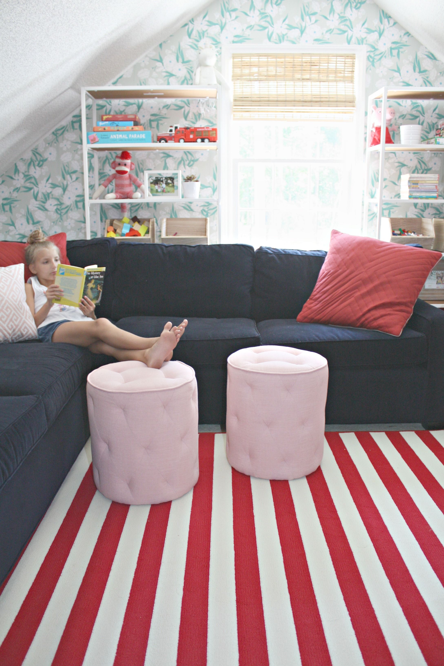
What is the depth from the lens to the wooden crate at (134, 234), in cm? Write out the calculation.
Edges: (104, 230), (155, 230)
Real span parallel to the image plane: about 38.8 cm
Span in pixels = 155 - 104 = 51 px
Focal length: about 500 px
Depth = focal length * real span / span in pixels = 500 * 38.8 / 51 = 380.4 cm
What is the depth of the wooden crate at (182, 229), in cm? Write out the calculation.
Edges: (161, 231), (208, 231)
Real span parallel to the image plane: about 37.2 cm
Span in pixels = 208 - 161 = 47 px
Depth = focal length * real span / span in pixels = 500 * 37.2 / 47 = 395.7 cm
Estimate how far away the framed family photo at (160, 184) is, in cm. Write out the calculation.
Edges: (144, 184), (181, 184)
Real span parallel to the image plane: about 28.1 cm
Span in pixels = 181 - 144 = 37 px
Depth = focal length * real span / span in pixels = 500 * 28.1 / 37 = 379.7 cm
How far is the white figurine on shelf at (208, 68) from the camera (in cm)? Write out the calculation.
Edges: (211, 48), (211, 84)
Real span parallel to the image plane: about 26.9 cm
Span in pixels = 84 - 48 = 36 px
Depth = focal length * real span / span in pixels = 500 * 26.9 / 36 = 373.6 cm
